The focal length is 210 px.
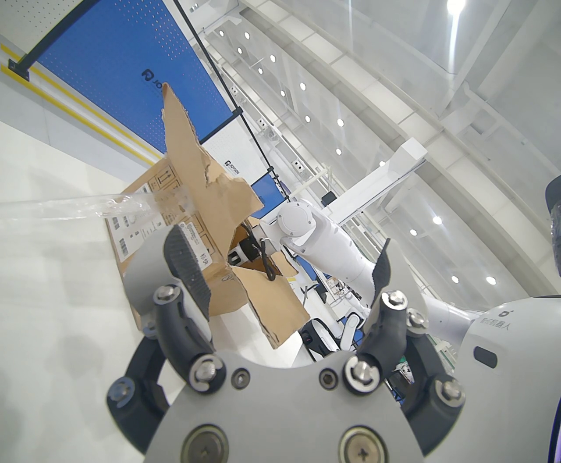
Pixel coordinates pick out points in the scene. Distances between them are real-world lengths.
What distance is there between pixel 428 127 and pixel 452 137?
556 millimetres

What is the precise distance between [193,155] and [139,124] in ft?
7.794

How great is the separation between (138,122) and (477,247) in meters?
6.813

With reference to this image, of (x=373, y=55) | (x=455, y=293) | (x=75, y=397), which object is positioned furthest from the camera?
(x=455, y=293)

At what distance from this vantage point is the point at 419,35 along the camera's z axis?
3.621 metres

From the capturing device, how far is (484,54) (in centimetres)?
301.6

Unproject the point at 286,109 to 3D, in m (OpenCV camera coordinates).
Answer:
(0.048, -4.290, 7.255)

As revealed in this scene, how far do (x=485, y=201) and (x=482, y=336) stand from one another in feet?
17.679

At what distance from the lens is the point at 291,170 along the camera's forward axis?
6.989 metres

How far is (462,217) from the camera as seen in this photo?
4.854m

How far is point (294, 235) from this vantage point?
43.6cm

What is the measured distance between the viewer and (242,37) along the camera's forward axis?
660.6cm

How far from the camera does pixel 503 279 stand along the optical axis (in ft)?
14.988

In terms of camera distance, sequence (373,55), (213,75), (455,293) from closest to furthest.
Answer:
1. (213,75)
2. (373,55)
3. (455,293)

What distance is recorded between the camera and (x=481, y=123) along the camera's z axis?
3.747 metres

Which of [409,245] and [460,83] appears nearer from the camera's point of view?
[460,83]

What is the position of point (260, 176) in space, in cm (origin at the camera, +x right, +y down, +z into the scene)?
(-44.0, -100.0, 373.6)

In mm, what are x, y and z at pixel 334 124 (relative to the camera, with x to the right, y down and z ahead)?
(1457, -3193, 6144)

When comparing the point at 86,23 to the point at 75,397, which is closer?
the point at 75,397

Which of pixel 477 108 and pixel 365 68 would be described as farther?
pixel 365 68

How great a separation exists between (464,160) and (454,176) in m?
0.428

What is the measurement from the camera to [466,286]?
563.3 centimetres

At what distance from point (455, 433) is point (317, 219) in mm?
444
